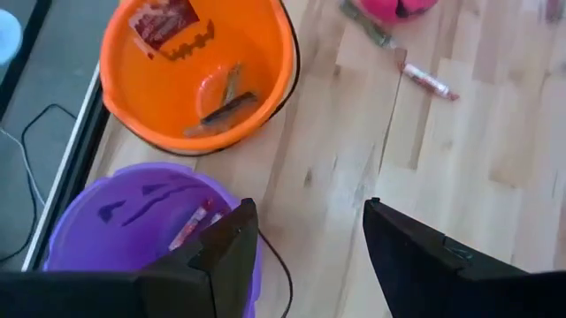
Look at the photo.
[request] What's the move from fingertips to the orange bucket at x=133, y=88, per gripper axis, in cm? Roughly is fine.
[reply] 15 left, 3 up, 18 forward
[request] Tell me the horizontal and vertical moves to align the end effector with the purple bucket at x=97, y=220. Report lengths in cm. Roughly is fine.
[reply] 18 left, 8 down
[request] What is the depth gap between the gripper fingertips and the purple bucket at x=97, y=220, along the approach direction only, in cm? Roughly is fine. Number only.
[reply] 13
